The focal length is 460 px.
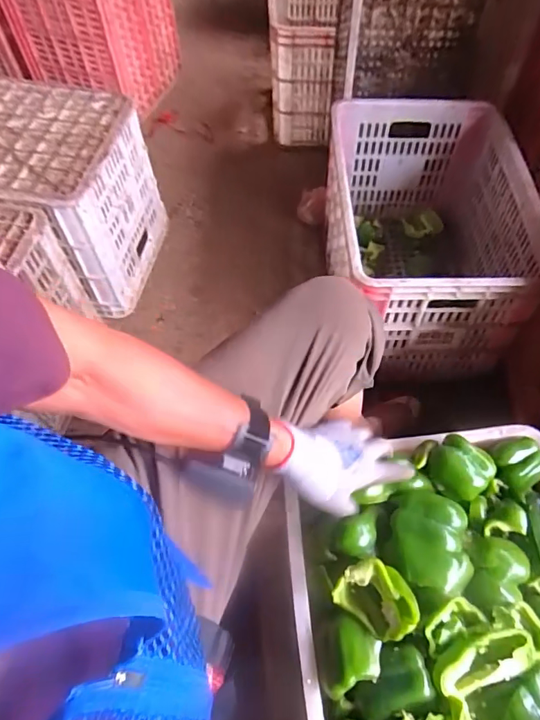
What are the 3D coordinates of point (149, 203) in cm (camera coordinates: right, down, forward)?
(-26.2, -32.7, 117.5)

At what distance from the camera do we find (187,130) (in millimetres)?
1547

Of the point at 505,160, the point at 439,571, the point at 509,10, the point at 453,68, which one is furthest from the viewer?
the point at 453,68

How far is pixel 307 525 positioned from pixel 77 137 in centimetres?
85.2

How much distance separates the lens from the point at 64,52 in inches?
57.37

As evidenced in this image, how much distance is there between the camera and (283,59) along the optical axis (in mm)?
1287

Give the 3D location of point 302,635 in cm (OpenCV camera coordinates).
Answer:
(3.8, 30.2, 44.7)

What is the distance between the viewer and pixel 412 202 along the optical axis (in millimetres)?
1218

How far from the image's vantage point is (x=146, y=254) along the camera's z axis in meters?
1.18

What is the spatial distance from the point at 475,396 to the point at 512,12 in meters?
0.81

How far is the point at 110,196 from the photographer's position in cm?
99.5

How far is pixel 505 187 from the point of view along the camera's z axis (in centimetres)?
98.0

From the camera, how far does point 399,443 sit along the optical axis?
0.58 meters

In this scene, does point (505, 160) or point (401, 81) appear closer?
point (505, 160)

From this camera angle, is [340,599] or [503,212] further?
[503,212]

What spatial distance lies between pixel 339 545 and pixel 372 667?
12.5 centimetres

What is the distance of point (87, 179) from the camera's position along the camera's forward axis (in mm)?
922

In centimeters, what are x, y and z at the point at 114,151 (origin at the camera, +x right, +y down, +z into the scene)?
(-28.1, -36.6, 99.6)

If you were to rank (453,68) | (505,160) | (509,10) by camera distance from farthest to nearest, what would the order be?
(453,68), (509,10), (505,160)

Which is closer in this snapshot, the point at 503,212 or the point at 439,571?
the point at 439,571

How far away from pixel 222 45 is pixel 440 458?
1688 millimetres

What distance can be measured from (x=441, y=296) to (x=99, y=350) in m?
0.60

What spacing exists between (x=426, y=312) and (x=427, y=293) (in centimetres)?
5.5
